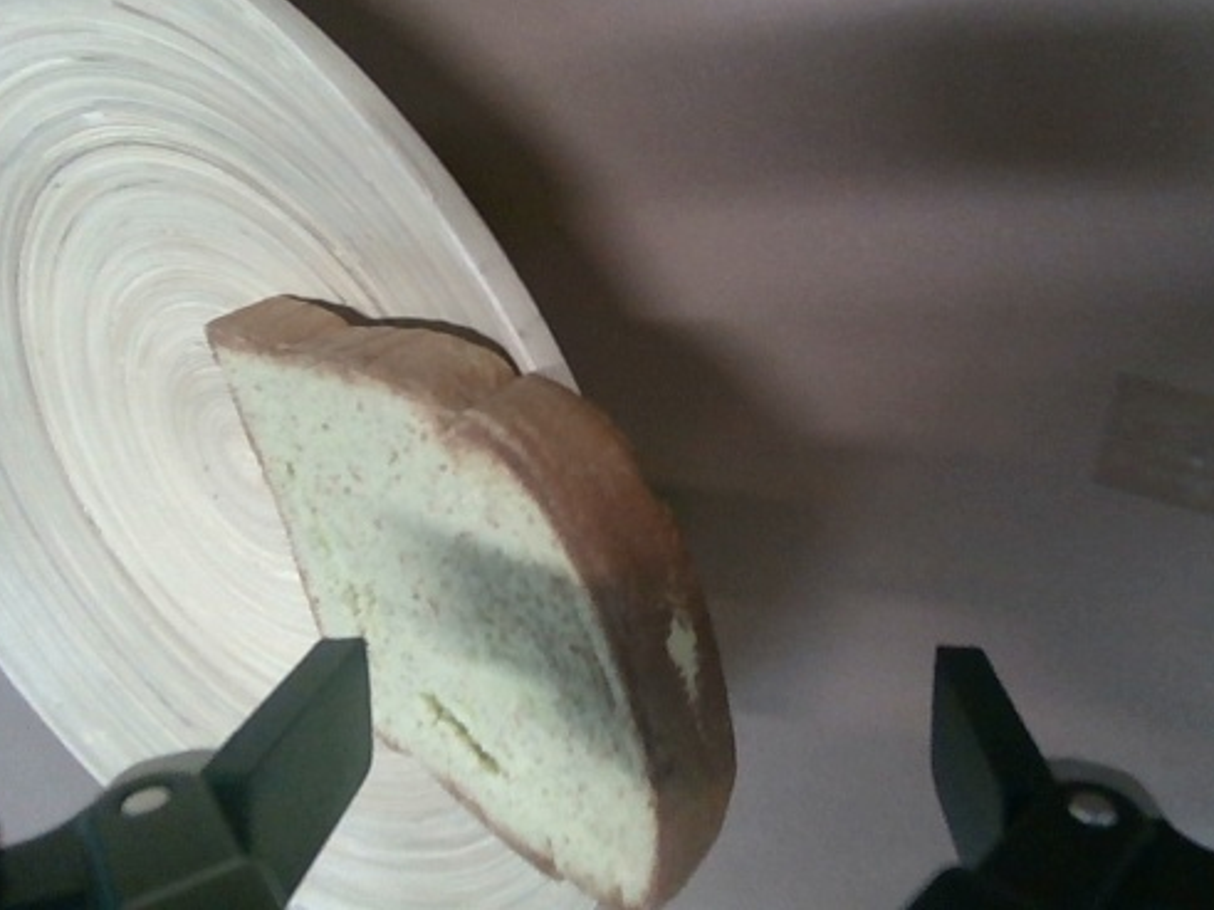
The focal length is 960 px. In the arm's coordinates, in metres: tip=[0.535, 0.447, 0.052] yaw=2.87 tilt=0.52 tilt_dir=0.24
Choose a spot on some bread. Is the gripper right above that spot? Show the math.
Bread: pixel (473, 567)
Spot straight below the gripper: (660, 668)
Gap right in the image: about -0.035 m
Gap up in the image: about 0.013 m
Image right, in the arm's axes = (cos(yaw), sin(yaw)) = (cos(2.87), sin(2.87)) = (-0.963, 0.268)
Image up, in the arm's axes = (-sin(yaw), cos(yaw)) = (-0.268, -0.963)
Move = gap right * image right + gap up * image up = -0.035 * (-0.963, 0.268) + 0.013 * (-0.268, -0.963) = (0.030, -0.022) m
Target = tip + move = (0.535, 0.447) + (0.030, -0.022) = (0.565, 0.425) m
Distance to move = sqrt(0.030^2 + (-0.022)^2) = 0.037 m
Lined up (within 0.02 m)? 0.037 >= 0.02, so no
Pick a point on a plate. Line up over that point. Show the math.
Plate: pixel (100, 218)
Spot straight below the gripper: (660, 668)
Gap right in the image: about -0.191 m
Gap up in the image: about 0.051 m
Image right, in the arm's axes = (cos(yaw), sin(yaw)) = (cos(2.87), sin(2.87)) = (-0.963, 0.268)
Image up, in the arm's axes = (-sin(yaw), cos(yaw)) = (-0.268, -0.963)
Move = gap right * image right + gap up * image up = -0.191 * (-0.963, 0.268) + 0.051 * (-0.268, -0.963) = (0.170, -0.100) m
Target = tip + move = (0.535, 0.447) + (0.170, -0.100) = (0.705, 0.347) m
Distance to move = sqrt(0.170^2 + (-0.100)^2) = 0.197 m
Lined up before the move (within 0.02 m)? 0.197 >= 0.02, so no
